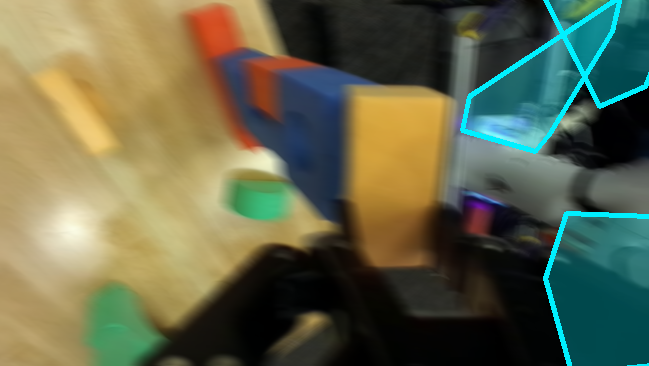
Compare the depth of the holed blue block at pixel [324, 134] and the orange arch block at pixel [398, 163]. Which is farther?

Between the orange arch block at pixel [398, 163] and the holed blue block at pixel [324, 134], the one that lies farther from the camera is the holed blue block.

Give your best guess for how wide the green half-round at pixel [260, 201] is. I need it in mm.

The real width of the green half-round at pixel [260, 201] is roughly 49 millimeters.

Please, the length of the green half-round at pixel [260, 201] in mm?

A ruler laid along the green half-round at pixel [260, 201] would read about 77 millimeters.

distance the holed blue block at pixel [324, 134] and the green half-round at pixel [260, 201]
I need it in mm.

Measured point to point, the holed blue block at pixel [324, 134] and the green half-round at pixel [260, 201] are 280 millimeters apart.

